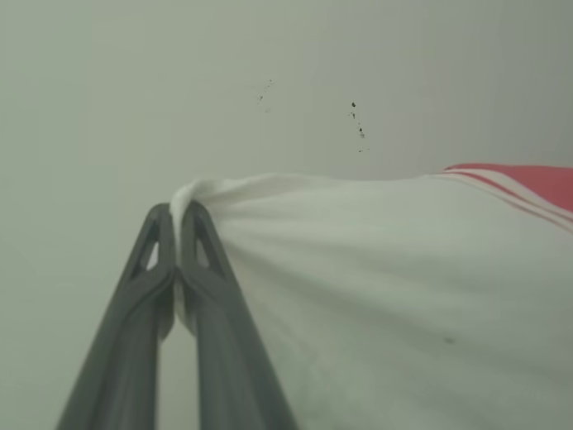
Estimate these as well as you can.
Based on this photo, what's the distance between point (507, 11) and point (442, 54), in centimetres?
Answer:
8.8 cm
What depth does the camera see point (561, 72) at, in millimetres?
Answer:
469 mm
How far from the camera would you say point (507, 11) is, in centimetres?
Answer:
46.0 cm
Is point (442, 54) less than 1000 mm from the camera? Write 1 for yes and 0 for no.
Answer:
1
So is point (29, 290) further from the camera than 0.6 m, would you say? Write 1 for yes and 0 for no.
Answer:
0
